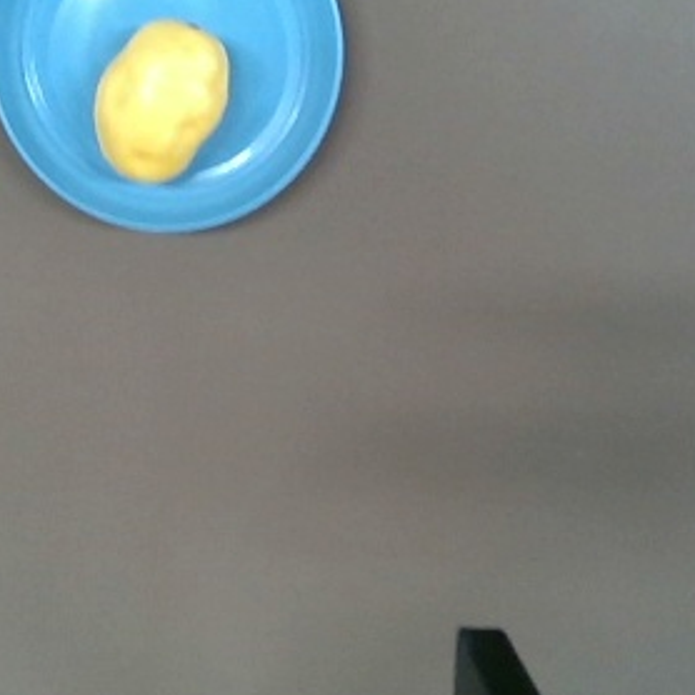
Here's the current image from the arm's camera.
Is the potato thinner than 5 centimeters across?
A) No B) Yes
A)
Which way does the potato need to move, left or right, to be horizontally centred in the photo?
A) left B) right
B)
